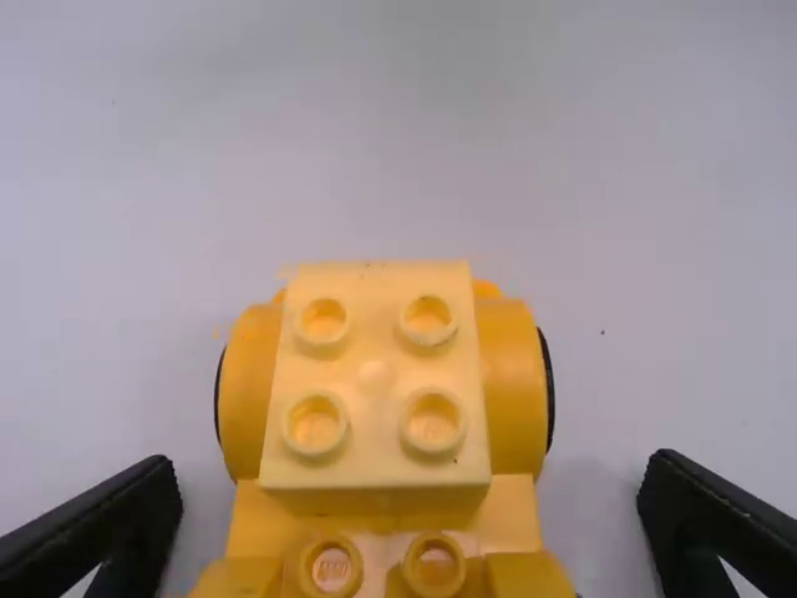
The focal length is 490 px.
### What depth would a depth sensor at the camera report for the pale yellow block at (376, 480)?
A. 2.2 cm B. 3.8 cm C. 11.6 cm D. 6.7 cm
D

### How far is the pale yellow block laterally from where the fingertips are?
left: 0.5 cm

